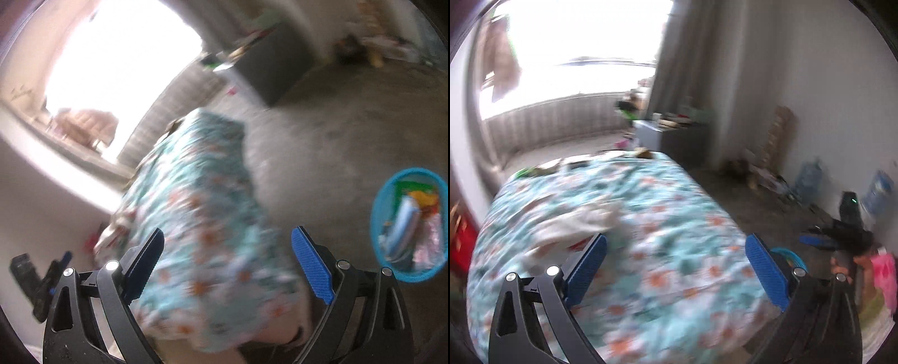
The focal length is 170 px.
distance camera to the spot at (319, 279) (centimetres) ... 6.8
which farther the spot at (261, 64) vs the spot at (95, 193) ... spot at (95, 193)
the spot at (215, 64) camera distance (centimetres) ... 134.5
larger camera distance the spot at (189, 144) or the spot at (289, 63) ... spot at (289, 63)
the spot at (309, 183) distance from viewpoint (centimetres) ... 66.1
